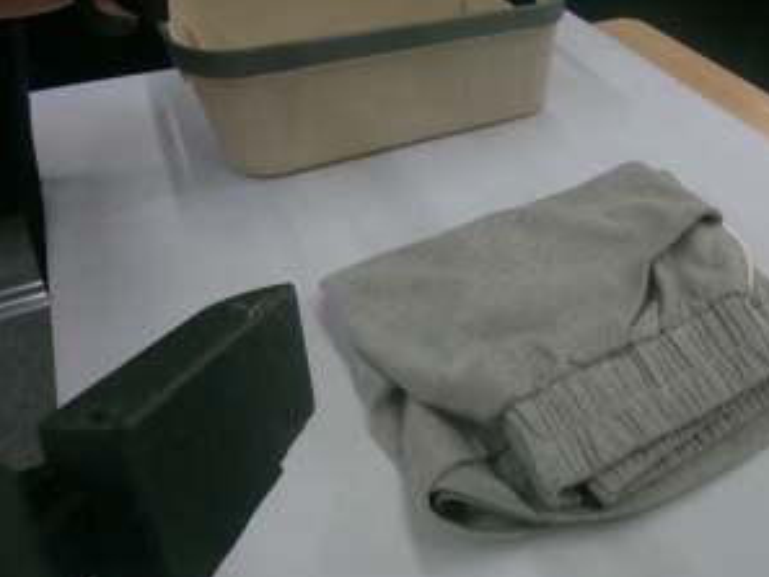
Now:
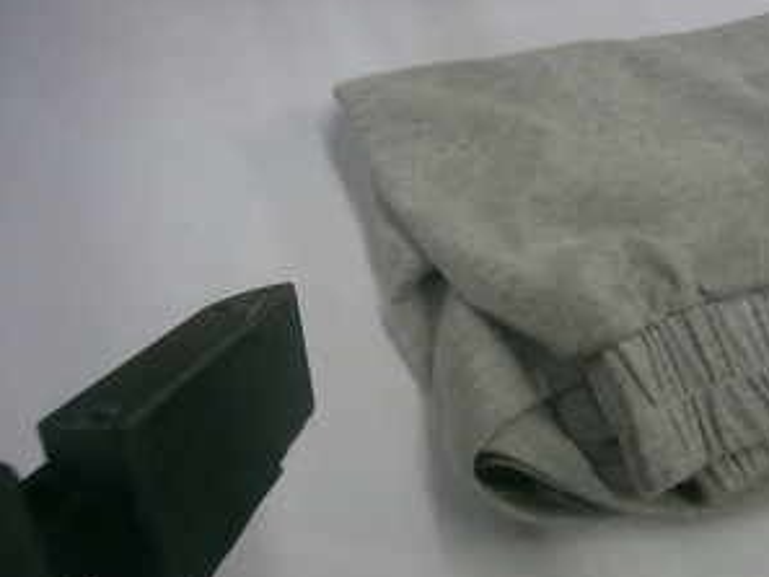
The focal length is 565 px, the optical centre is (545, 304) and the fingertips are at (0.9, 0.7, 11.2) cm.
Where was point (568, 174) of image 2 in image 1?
[479, 305]
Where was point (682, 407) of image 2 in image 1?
[567, 440]
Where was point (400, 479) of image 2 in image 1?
[387, 532]
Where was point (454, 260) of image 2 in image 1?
[406, 375]
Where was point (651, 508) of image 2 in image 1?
[562, 516]
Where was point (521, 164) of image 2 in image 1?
[447, 305]
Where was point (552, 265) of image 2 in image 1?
[470, 365]
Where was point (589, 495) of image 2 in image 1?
[512, 511]
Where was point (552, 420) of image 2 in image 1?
[490, 471]
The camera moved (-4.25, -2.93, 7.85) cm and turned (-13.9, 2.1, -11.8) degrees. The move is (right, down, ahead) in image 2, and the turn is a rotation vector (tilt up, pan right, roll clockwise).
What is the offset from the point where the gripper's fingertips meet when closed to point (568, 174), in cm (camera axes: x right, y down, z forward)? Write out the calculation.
In image 1: (479, 305)
Lens distortion: small
With the camera's turn undone = (479, 305) rotated by (13.9, -2.1, 11.8) degrees = (471, 149)
Parallax in x = 471 - 568 = -97 px
Pixels from centre = 471 - 545 = -74 px
Depth = (focal length × move right - pixels from centre × move ahead) / parallax = (565 × (-4.25) - (-74) × 7.85) / (-97) = (-2401.25 - (-580.9)) / (-97) = -1820.35 / (-97) = 18.8 cm
Right of the camera = (x - centre x) × depth / focal length = (568 - 545) × 18.8 / 565 = 0.8 cm
Down from the camera = (y - centre y) × depth / focal length = (174 - 304) × 18.8 / 565 = -4.3 cm
Offset = (right, down, depth) - fingertips = (0.8, -4.3, 18.8) - (0.9, 0.7, 11.2) = (-0.1, -5.0, 7.6) cm
Between the fingers? no
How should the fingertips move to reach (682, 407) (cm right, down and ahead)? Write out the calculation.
In image 1: (567, 440)
Lens distortion: small
With the camera's turn undone = (567, 440) rotated by (13.9, -2.1, 11.8) degrees = (532, 301)
Parallax in x = 532 - 682 = -150 px
Pixels from centre = 532 - 545 = -13 px
Depth = (focal length × move right - pixels from centre × move ahead) / parallax = (565 × (-4.25) - (-13) × 7.85) / (-150) = (-2401.25 - (-102.05)) / (-150) = -2299.2 / (-150) = 15.3 cm
Right of the camera = (x - centre x) × depth / focal length = (682 - 545) × 15.3 / 565 = 3.7 cm
Down from the camera = (y - centre y) × depth / focal length = (407 - 304) × 15.3 / 565 = 2.8 cm
Offset = (right, down, depth) - fingertips = (3.7, 2.8, 15.3) - (0.9, 0.7, 11.2) = (2.8, 2.1, 4.1) cm
Between the fingers? no
